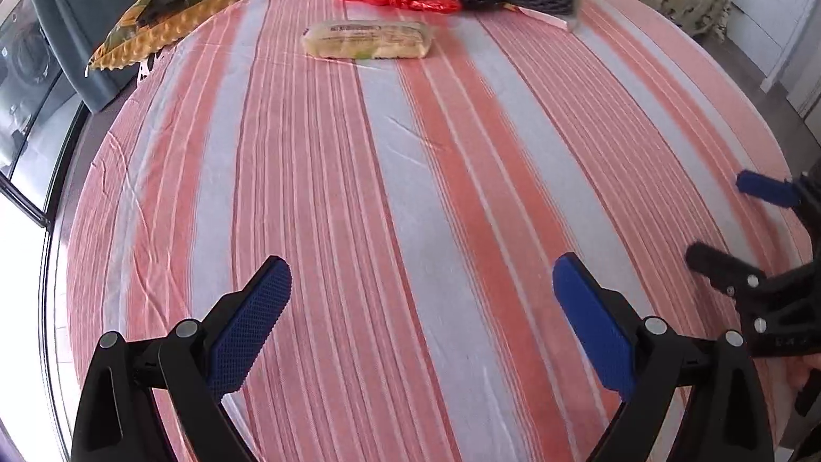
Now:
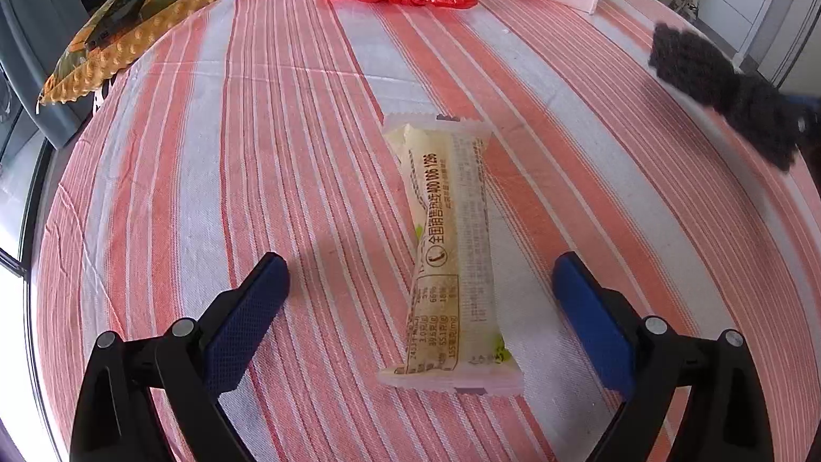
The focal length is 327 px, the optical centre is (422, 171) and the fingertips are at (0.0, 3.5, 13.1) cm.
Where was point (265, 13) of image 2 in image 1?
[291, 8]
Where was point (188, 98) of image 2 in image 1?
[223, 73]
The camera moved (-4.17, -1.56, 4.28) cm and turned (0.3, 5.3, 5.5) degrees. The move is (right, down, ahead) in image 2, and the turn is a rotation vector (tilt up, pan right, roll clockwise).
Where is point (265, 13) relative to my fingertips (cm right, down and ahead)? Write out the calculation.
Match in image 1: (291, 8)
Lens distortion: noticeable, but triangulation still works here
With the camera's turn undone = (291, 8) rotated by (-0.3, -5.3, -5.5) degrees = (239, 18)
Shift in x = 239 - 265 = -26 px
Pixels from centre = 239 - 422 = -183 px
Depth = (focal length × move right - pixels from centre × move ahead) / shift = (327 × (-4.17) - (-183) × 4.28) / (-26) = (-1363.59 - (-783.24)) / (-26) = -580.35 / (-26) = 22.3 cm
Right of the camera ≈ -12.9 cm
Down from the camera ≈ -13.0 cm
From the fingertips = (right, down, depth) - fingertips = (-12.9, -13.0, 22.3) - (0.0, 3.5, 13.1) = (-12.9, -16.5, 9.2) cm
Is that point where the fingertips would close? no
